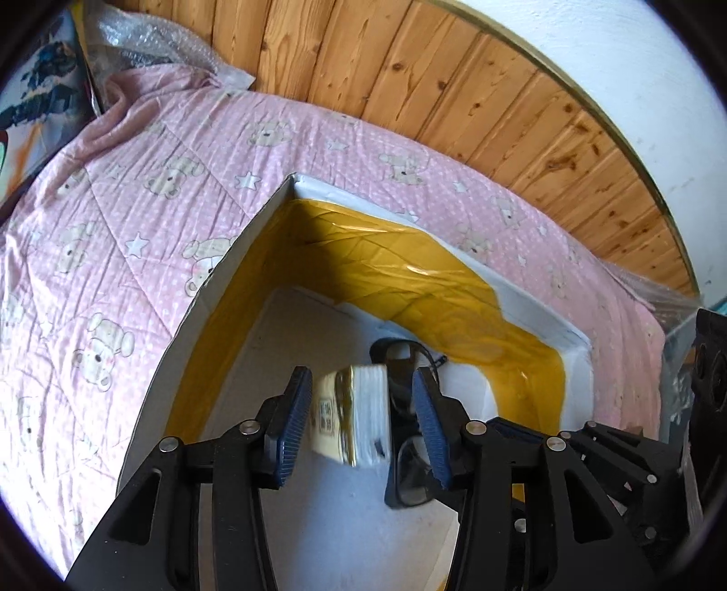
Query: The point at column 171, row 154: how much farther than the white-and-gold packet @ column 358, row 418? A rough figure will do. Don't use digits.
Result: one hundred four millimetres
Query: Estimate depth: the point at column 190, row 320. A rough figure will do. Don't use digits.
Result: eighty-seven millimetres
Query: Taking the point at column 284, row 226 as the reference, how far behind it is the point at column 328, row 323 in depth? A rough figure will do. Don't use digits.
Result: eighty-three millimetres
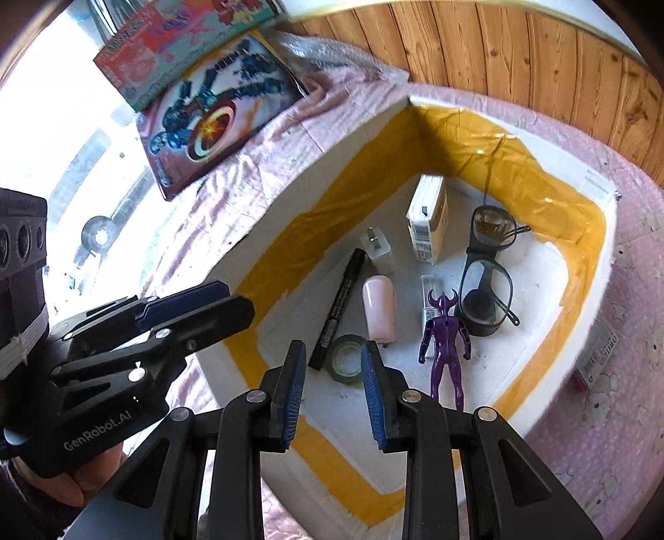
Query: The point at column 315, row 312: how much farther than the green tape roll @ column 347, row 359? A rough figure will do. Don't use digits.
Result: forty millimetres
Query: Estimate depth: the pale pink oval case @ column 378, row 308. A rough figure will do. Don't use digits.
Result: two hundred thirteen millimetres
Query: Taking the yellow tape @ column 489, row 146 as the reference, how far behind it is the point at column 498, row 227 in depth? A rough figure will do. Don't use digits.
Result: forty-three millimetres
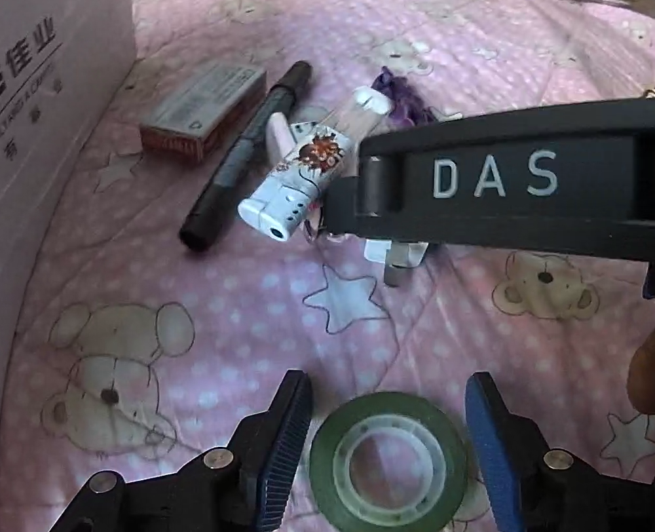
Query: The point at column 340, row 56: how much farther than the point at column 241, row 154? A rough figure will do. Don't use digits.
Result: seventy-eight millimetres
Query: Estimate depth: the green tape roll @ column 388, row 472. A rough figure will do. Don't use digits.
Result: one hundred twelve millimetres
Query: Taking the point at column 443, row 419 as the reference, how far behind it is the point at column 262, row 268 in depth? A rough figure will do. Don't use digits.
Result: thirty-one millimetres
